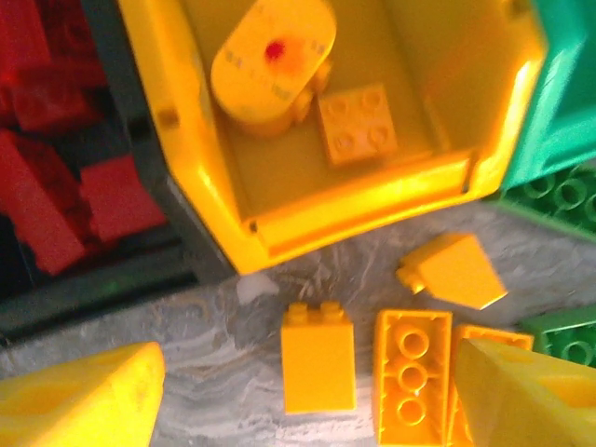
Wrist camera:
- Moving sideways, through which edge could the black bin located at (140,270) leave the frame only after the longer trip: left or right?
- right
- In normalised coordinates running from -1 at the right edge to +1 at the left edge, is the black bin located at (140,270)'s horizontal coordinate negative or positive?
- positive
